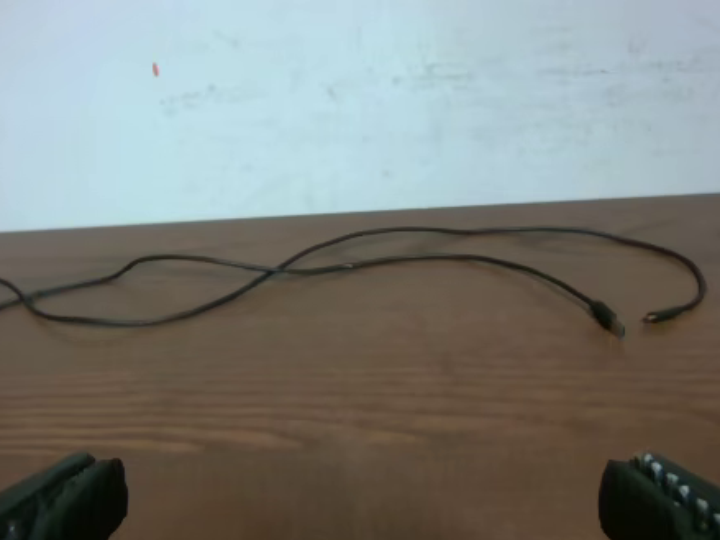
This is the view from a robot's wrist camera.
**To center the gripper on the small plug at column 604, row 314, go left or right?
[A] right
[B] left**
[A] right

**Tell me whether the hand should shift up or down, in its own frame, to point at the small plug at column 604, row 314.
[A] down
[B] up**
[A] down

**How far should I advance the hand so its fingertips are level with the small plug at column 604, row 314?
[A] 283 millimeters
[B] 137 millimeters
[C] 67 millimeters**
[A] 283 millimeters

